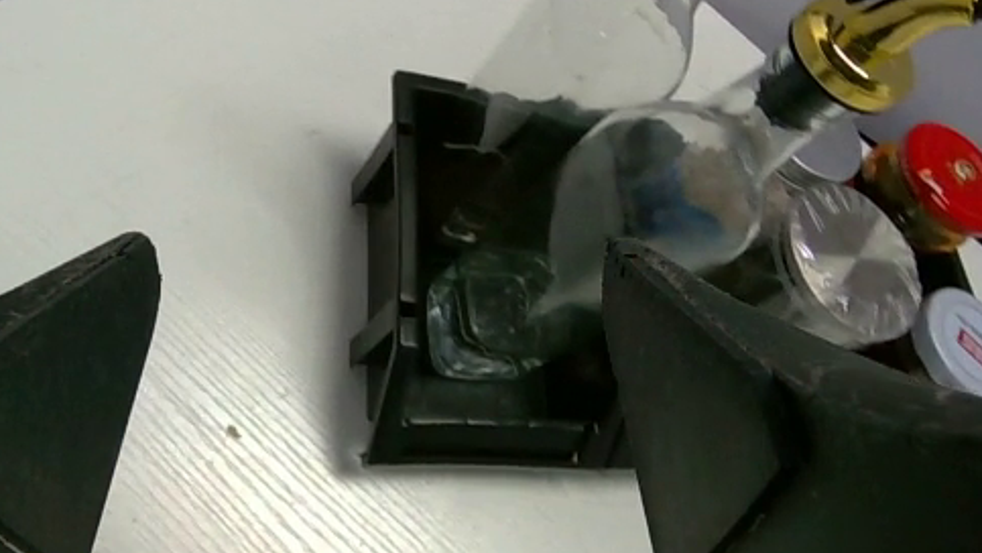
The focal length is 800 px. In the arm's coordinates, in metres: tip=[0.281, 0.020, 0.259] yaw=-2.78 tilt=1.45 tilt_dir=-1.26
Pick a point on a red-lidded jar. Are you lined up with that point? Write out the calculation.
Red-lidded jar: at (934, 177)
Where the gripper would land if lowered vertically: (176, 480)
Error right in the image ≈ 0.336 m
Error up in the image ≈ 0.145 m
Image right, in the arm's axes = (cos(yaw), sin(yaw)) = (cos(-2.78), sin(-2.78)) = (-0.935, -0.354)
Image up, in the arm's axes = (-sin(yaw), cos(yaw)) = (0.354, -0.935)
Move = error right × image right + error up × image up = 0.336 × (-0.935, -0.354) + 0.145 × (0.354, -0.935) = (-0.263, -0.255) m
Goal = tip + move = (0.281, 0.020) + (-0.263, -0.255) = (0.018, -0.235) m
Distance to move = √((-0.263)² + (-0.255)²) = 0.366 m
Lined up (within 0.02 m)? 0.366 ≥ 0.02, so no
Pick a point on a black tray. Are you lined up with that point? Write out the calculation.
Black tray: at (554, 419)
Where the gripper would land if lowered vertically: (176, 480)
Error right in the image ≈ 0.162 m
Error up in the image ≈ 0.031 m
Image right, in the arm's axes = (cos(yaw), sin(yaw)) = (cos(-2.78), sin(-2.78)) = (-0.935, -0.354)
Image up, in the arm's axes = (-sin(yaw), cos(yaw)) = (0.354, -0.935)
Move = error right × image right + error up × image up = 0.162 × (-0.935, -0.354) + 0.031 × (0.354, -0.935) = (-0.140, -0.086) m
Goal = tip + move = (0.281, 0.020) + (-0.140, -0.086) = (0.141, -0.066) m
Distance to move = √((-0.140)² + (-0.086)²) = 0.164 m
Lined up (within 0.02 m)? 0.164 ≥ 0.02, so no
